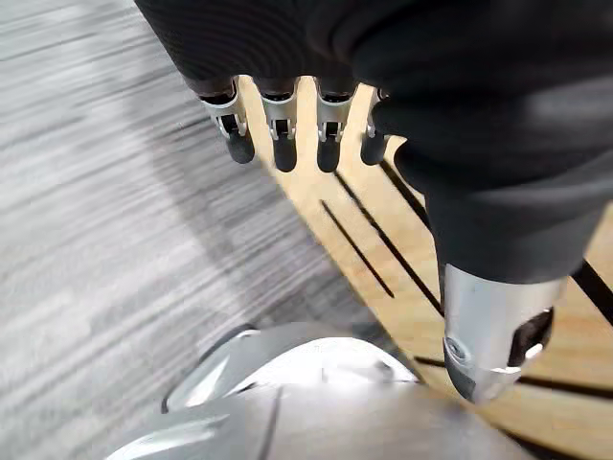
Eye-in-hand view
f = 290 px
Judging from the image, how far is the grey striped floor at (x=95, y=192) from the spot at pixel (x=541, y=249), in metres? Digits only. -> 0.789
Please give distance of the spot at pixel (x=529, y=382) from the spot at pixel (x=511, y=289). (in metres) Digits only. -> 0.348
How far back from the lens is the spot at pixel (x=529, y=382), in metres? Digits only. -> 0.332
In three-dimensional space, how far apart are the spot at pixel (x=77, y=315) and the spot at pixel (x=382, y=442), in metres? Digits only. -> 0.644
